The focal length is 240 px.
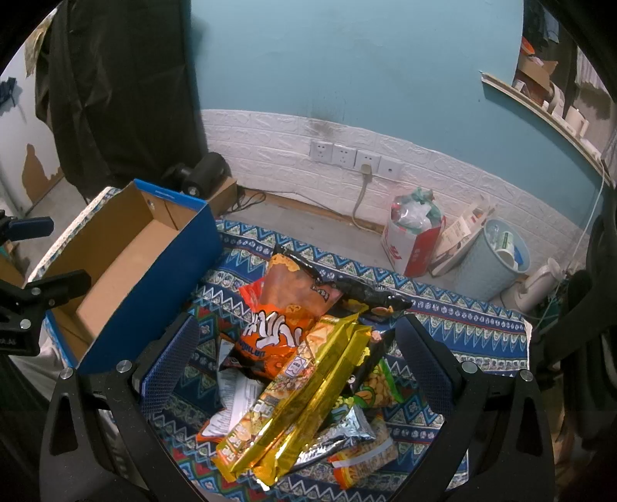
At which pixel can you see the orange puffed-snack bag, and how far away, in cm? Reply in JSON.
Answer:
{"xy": [285, 321], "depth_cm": 24.8}

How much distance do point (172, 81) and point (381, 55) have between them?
0.72 m

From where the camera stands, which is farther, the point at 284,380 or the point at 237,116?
the point at 237,116

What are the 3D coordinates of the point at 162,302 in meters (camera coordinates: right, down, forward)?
(-0.194, 0.075, 0.294)

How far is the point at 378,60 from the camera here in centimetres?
49.9

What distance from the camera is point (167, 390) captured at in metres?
0.07

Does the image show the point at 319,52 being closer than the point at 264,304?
No

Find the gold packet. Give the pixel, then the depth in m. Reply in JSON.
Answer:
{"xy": [305, 394], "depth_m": 0.204}

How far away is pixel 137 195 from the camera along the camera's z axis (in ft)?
1.32

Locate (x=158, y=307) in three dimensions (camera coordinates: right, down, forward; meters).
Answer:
(-0.198, 0.081, 0.287)

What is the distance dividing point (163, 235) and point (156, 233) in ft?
0.07

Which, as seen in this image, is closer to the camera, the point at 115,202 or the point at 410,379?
the point at 410,379

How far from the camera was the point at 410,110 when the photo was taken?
0.58m

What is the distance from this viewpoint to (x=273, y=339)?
0.775 feet

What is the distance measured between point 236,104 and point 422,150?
69.6cm

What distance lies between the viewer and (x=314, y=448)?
19.0 centimetres

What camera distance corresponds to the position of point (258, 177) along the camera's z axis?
100.8cm

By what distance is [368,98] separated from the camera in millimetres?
607

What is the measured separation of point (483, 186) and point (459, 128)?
231 mm
